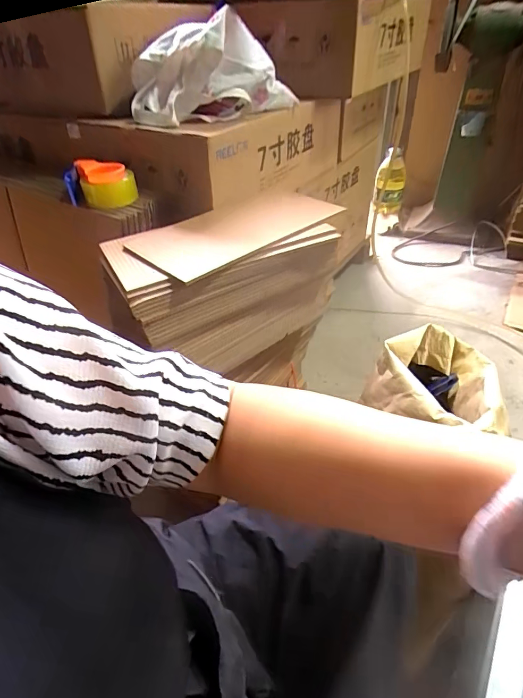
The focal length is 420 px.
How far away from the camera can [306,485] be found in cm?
24.4

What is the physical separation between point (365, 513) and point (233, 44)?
1094 mm

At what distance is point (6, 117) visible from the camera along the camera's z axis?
112.7cm

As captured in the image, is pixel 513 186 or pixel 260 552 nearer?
pixel 260 552

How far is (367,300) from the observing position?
1.626 m

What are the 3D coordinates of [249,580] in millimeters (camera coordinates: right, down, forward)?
(-13, 246, 439)

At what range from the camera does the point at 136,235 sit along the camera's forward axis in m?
0.829

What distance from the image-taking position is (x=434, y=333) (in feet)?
2.730

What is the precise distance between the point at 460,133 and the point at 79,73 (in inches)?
55.30

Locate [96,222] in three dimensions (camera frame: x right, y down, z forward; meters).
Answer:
(-0.323, -0.247, 0.824)

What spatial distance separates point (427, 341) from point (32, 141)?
111.0cm

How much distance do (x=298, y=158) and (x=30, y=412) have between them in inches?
42.49

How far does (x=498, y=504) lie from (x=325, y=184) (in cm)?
132.6

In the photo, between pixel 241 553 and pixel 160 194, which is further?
pixel 160 194

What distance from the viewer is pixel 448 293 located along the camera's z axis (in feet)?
5.329

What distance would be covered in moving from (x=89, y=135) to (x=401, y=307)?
117.1 cm

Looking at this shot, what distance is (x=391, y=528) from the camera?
0.217m

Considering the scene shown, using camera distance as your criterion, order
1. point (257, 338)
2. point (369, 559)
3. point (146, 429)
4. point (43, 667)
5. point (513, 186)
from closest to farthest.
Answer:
point (43, 667), point (146, 429), point (369, 559), point (257, 338), point (513, 186)

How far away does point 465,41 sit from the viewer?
160.5 centimetres

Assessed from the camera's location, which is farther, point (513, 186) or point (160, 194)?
point (513, 186)

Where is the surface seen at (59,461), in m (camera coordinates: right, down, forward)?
(-0.102, 0.057, 0.210)

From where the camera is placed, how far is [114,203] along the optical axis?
2.888 feet

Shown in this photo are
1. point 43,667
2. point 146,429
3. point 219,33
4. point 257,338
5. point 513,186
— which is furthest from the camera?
point 513,186
